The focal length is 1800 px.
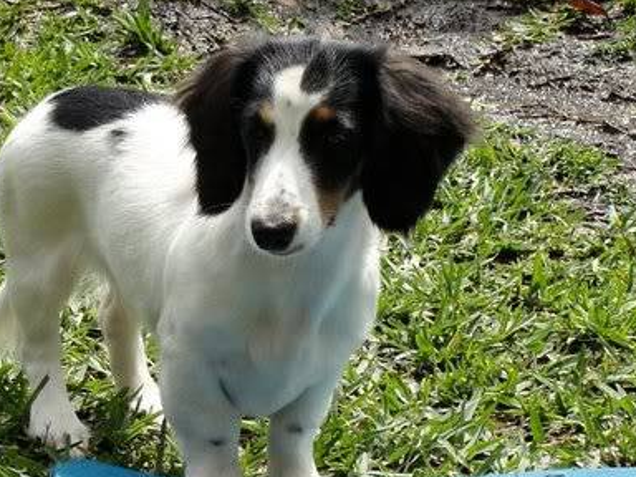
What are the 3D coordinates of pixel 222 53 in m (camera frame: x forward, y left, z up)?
(3.87, 0.20, 0.40)

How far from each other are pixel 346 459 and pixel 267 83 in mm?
1225

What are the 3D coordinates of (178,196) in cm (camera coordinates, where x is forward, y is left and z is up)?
(418, 33, 10)

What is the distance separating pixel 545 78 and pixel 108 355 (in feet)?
8.82

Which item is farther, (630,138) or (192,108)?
(630,138)

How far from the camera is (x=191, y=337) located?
12.7ft

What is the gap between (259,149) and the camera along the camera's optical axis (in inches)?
143

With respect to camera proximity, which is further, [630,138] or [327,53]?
[630,138]

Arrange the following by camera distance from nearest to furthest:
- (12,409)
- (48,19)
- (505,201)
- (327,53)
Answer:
(327,53)
(12,409)
(505,201)
(48,19)

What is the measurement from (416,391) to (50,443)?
3.38ft

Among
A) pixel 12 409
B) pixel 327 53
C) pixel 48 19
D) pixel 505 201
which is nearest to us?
pixel 327 53

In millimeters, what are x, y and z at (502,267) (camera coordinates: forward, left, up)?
(5574, -570, -90)

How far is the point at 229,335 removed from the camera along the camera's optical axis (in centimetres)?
384

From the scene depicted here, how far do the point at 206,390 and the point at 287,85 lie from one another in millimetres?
716

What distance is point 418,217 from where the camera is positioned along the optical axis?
12.5ft

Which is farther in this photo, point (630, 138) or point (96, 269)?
point (630, 138)

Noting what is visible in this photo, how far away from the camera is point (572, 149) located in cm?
629

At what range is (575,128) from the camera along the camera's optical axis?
6.56 meters

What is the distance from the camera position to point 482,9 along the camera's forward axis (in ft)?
24.5

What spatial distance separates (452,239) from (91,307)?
48.7 inches

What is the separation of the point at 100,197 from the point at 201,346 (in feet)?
2.19

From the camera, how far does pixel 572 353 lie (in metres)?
5.13

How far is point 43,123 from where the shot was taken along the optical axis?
4476 mm
